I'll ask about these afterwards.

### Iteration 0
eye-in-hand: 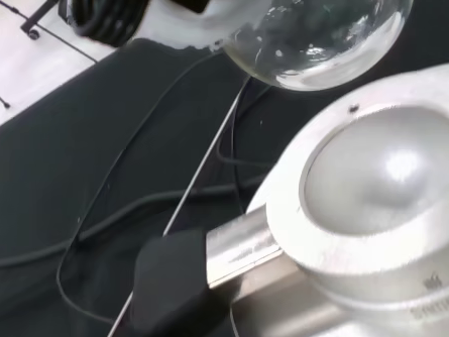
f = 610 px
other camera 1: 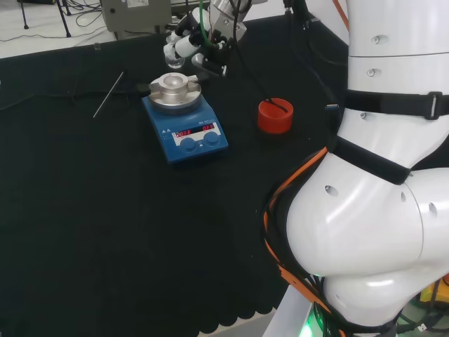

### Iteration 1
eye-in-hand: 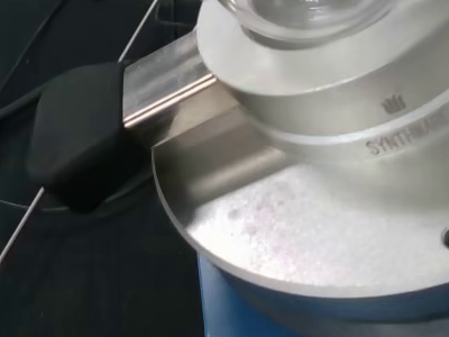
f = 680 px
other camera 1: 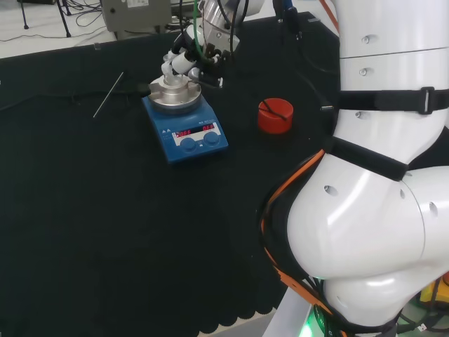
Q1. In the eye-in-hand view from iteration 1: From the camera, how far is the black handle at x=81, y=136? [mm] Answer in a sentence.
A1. From the lens, the black handle at x=81, y=136 is about 185 millimeters away.

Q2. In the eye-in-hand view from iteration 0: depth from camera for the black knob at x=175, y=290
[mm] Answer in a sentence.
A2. The z-distance from the camera to the black knob at x=175, y=290 is 208 millimeters.

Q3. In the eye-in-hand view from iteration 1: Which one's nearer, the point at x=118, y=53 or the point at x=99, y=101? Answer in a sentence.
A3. Out of the point at x=118, y=53 and the point at x=99, y=101, closest to the camera is the point at x=99, y=101.

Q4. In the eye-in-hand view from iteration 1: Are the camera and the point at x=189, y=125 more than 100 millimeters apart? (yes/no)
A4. yes

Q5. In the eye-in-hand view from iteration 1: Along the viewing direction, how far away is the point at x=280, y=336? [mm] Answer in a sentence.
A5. The scene depth at the point at x=280, y=336 is 184 millimeters.

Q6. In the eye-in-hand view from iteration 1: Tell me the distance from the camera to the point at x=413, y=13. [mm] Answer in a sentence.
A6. The scene depth at the point at x=413, y=13 is 143 millimeters.

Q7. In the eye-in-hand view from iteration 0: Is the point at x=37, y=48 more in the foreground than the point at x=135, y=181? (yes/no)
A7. no

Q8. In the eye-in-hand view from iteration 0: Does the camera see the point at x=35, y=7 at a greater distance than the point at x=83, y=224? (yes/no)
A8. yes

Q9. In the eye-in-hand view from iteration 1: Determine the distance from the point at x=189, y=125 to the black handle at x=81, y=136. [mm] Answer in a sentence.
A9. Between the point at x=189, y=125 and the black handle at x=81, y=136, the distance is 30 millimeters.

